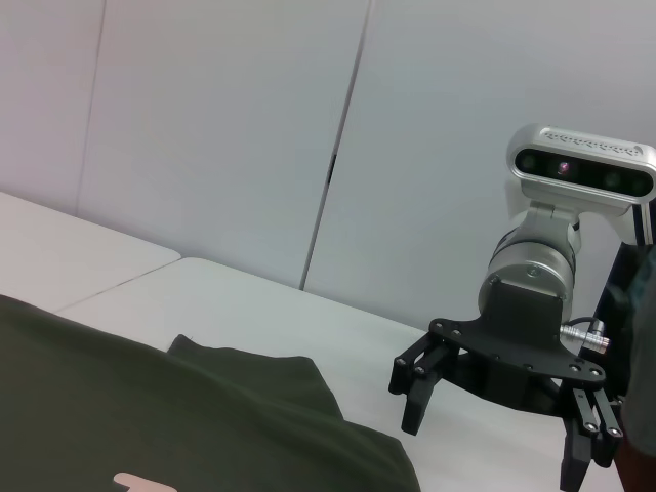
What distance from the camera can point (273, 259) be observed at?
928mm

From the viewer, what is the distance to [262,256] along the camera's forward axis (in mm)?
931

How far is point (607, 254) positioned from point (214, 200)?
54.9cm

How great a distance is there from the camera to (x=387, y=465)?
507 mm

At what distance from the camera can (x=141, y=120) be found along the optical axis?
930 mm

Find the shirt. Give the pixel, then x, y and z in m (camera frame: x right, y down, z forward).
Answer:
(205, 419), at (-0.096, 0.142, 0.521)

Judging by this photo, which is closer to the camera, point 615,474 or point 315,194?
point 615,474

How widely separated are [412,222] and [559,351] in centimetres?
50.3

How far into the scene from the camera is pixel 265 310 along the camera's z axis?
808 mm

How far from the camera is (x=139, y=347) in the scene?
599 millimetres

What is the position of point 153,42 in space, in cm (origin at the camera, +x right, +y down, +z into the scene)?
(-24.0, -29.6, 90.0)

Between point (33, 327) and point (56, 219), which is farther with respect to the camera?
point (56, 219)

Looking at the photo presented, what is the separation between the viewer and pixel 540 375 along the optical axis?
361 millimetres

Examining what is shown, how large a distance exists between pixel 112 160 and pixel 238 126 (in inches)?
8.30

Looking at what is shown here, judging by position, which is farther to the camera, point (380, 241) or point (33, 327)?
point (380, 241)

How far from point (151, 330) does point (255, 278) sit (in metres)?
0.263

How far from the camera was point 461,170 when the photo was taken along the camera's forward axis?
839 mm

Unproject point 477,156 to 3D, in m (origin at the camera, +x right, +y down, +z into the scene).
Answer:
(0.207, -0.124, 0.830)
